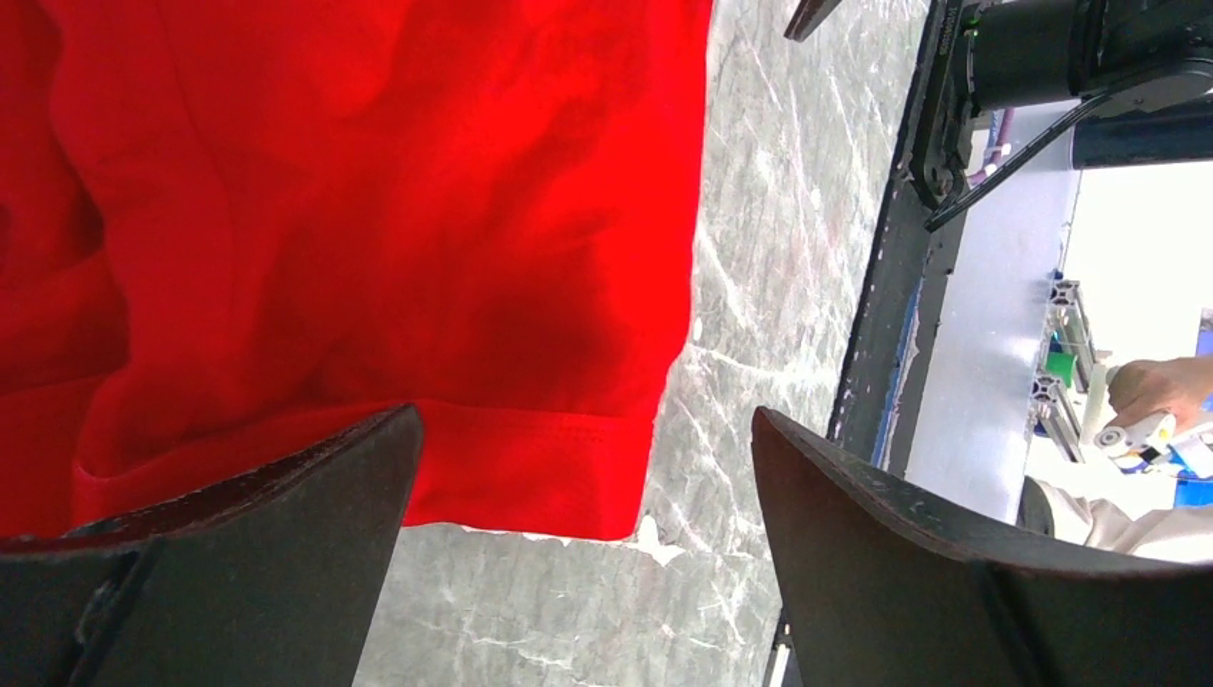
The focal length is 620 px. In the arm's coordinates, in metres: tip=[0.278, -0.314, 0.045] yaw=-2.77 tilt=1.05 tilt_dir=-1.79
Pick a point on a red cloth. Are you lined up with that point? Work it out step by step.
Red cloth: pixel (351, 196)
Going straight down, the gripper lands at: (516, 405)
Offset right in the image ≈ -0.045 m
Offset up in the image ≈ 0.051 m
Image right, in the arm's axes = (cos(yaw), sin(yaw)) = (cos(-2.77), sin(-2.77)) = (-0.932, -0.363)
Image up, in the arm's axes = (-sin(yaw), cos(yaw)) = (0.363, -0.932)
Move = offset right × image right + offset up × image up = -0.045 × (-0.932, -0.363) + 0.051 × (0.363, -0.932) = (0.060, -0.031) m
Target = tip + move = (0.278, -0.314) + (0.060, -0.031) = (0.338, -0.345) m
Length of the move = √(0.060² + (-0.031)²) = 0.068 m
Lined up (within 0.02 m)? 0.068 ≥ 0.02, so no
